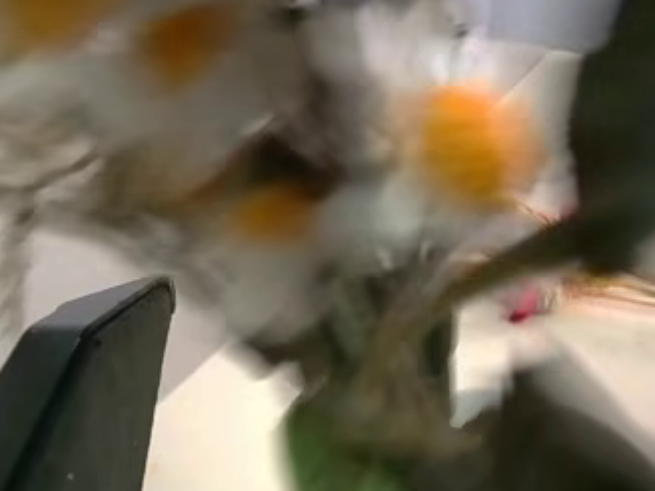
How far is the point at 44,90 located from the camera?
0.319 ft

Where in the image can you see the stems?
[386,366]

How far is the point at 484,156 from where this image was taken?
0.102 m

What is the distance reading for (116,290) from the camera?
10.3 centimetres

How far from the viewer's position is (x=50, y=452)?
67 mm

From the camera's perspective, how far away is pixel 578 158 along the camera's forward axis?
0.108m

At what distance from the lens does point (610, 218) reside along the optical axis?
10.6cm

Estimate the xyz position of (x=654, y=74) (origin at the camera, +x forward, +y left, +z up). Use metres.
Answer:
(0.103, -0.043, 0.023)

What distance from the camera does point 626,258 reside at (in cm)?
10.8

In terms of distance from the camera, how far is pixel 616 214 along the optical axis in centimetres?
10.6

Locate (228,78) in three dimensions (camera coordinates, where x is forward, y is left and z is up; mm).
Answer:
(97, 12, 20)
